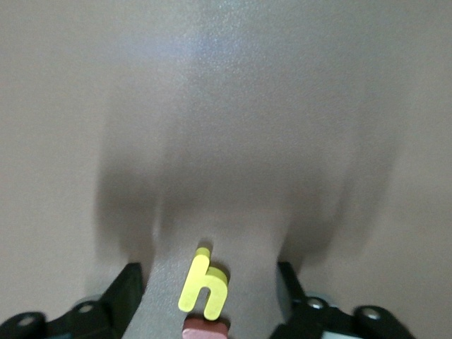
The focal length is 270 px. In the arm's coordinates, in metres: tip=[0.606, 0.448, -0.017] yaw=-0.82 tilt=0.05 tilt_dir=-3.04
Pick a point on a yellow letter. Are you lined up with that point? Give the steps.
Yellow letter: at (203, 275)
Where the gripper would land: (209, 270)
Error right in the picture ≈ -0.002 m
Error up in the picture ≈ 0.008 m
Picture right, in the arm's axes = (cos(yaw), sin(yaw)) = (cos(-0.82), sin(-0.82)) = (0.682, -0.731)
Picture up, in the arm's axes = (-sin(yaw), cos(yaw)) = (0.731, 0.682)
Move = error right × picture right + error up × picture up = -0.002 × (0.682, -0.731) + 0.008 × (0.731, 0.682) = (0.004, 0.007) m
New position = tip + move = (0.606, 0.448) + (0.004, 0.007) = (0.610, 0.455) m
Distance to move = √(0.004² + 0.007²) = 0.008 m
Lined up (within 0.02 m)? 0.008 < 0.02, so yes
